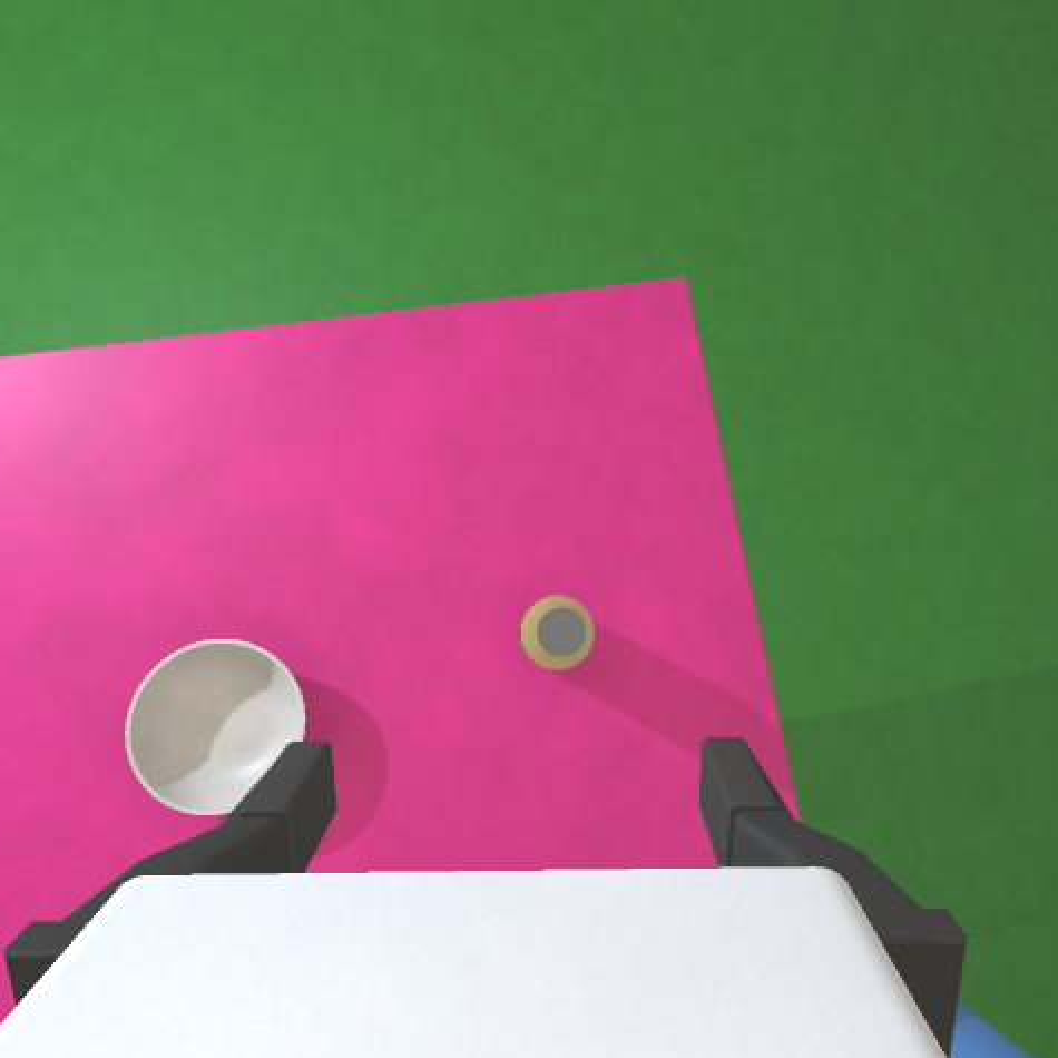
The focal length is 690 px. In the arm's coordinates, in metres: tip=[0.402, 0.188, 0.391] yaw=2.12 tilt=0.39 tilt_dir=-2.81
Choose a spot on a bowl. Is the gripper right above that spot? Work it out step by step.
Bowl: at (212, 725)
Going straight down, the gripper lands at: (505, 680)
Error right in the image ≈ -0.206 m
Error up in the image ≈ -0.028 m
Image right, in the arm's axes = (cos(yaw), sin(yaw)) = (cos(2.12), sin(2.12)) = (-0.522, 0.853)
Image up, in the arm's axes = (-sin(yaw), cos(yaw)) = (-0.853, -0.522)
Move = error right × image right + error up × image up = -0.206 × (-0.522, 0.853) + (-0.028) × (-0.853, -0.522) = (0.131, -0.161) m
Target = tip + move = (0.402, 0.188) + (0.131, -0.161) = (0.533, 0.027) m
Distance to move = √(0.131² + (-0.161)²) = 0.208 m
Lined up (within 0.02 m)? 0.208 ≥ 0.02, so no
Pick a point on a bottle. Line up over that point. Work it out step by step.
Bottle: at (555, 633)
Going straight down, the gripper lands at: (505, 680)
Error right in the image ≈ 0.030 m
Error up in the image ≈ 0.033 m
Image right, in the arm's axes = (cos(yaw), sin(yaw)) = (cos(2.12), sin(2.12)) = (-0.522, 0.853)
Image up, in the arm's axes = (-sin(yaw), cos(yaw)) = (-0.853, -0.522)
Move = error right × image right + error up × image up = 0.030 × (-0.522, 0.853) + 0.033 × (-0.853, -0.522) = (-0.044, 0.008) m
Target = tip + move = (0.402, 0.188) + (-0.044, 0.008) = (0.358, 0.196) m
Distance to move = √((-0.044)² + 0.008²) = 0.045 m
Already lined up (within 0.02 m)? 0.045 ≥ 0.02, so no
